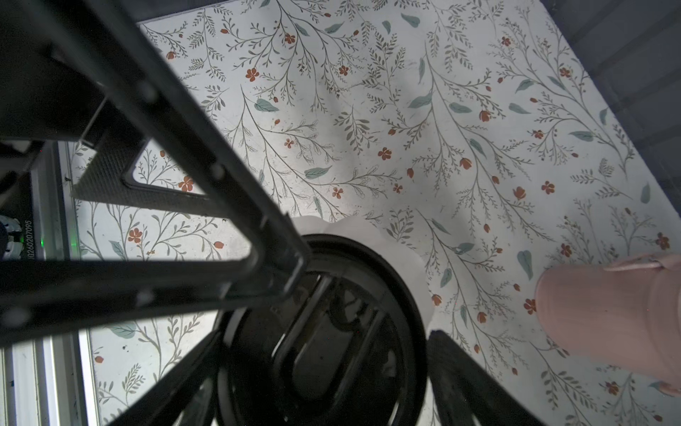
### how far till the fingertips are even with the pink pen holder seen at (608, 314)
88 mm

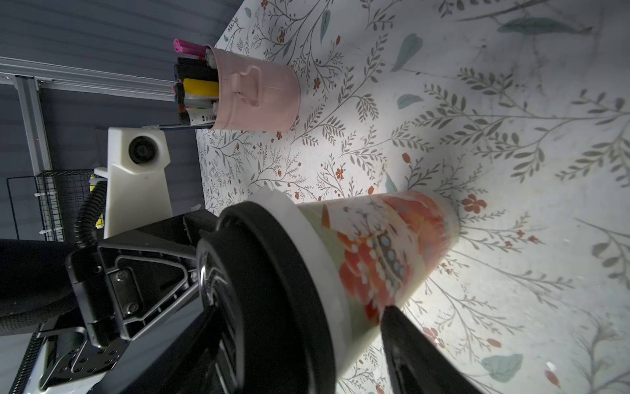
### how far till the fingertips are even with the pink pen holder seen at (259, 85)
242 mm

